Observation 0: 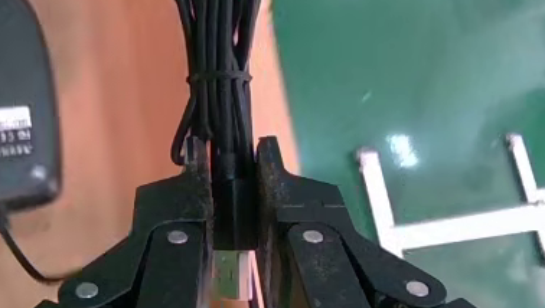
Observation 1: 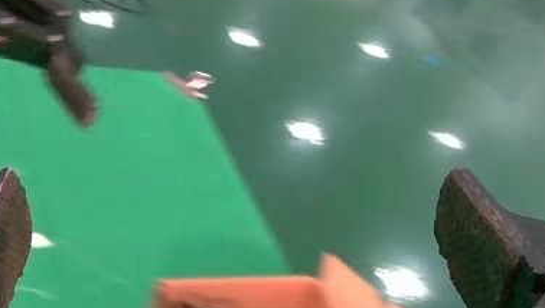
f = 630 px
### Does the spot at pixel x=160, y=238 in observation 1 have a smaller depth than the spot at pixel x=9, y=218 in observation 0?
No.

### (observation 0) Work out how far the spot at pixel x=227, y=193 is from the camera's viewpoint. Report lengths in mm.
147 millimeters.

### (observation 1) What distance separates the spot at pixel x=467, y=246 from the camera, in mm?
139 millimeters.

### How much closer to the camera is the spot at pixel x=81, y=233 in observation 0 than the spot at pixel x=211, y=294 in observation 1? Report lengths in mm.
321 millimeters.

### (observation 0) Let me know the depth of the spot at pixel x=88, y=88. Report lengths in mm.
320 millimeters.

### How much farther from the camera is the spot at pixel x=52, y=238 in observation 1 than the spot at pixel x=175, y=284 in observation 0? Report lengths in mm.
533 millimeters.

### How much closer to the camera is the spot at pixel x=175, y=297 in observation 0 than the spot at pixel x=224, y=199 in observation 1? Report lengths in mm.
693 millimeters.

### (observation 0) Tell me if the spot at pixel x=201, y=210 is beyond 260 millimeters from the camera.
No.

